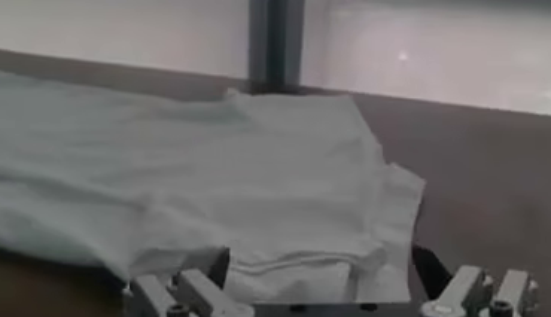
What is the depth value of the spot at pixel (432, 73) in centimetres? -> 83.5 centimetres.
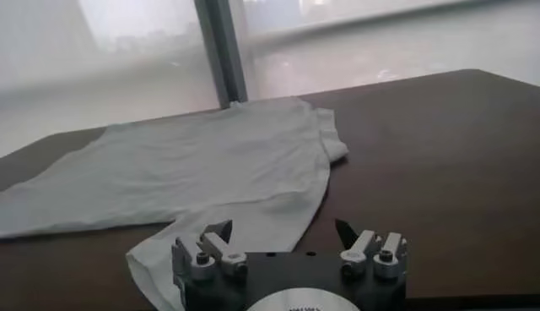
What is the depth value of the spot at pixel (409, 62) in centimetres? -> 86.4 centimetres.
